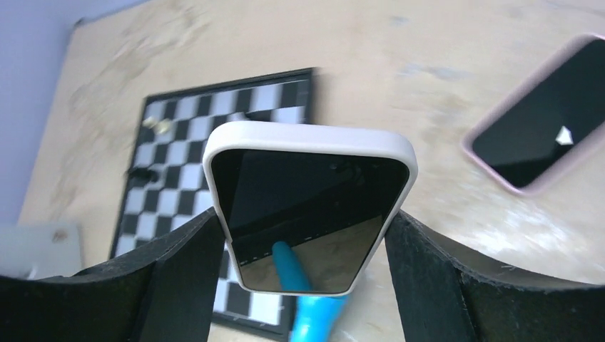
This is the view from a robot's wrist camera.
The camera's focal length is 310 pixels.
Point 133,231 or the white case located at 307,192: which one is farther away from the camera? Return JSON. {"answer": "point 133,231"}
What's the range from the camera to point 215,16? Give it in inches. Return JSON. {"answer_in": 20.4}
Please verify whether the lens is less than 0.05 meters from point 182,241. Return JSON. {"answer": false}
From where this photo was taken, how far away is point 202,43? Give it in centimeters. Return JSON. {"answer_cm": 51.6}
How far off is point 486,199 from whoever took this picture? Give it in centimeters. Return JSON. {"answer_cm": 28.7}
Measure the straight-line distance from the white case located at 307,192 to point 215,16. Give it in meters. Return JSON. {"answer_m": 0.511}
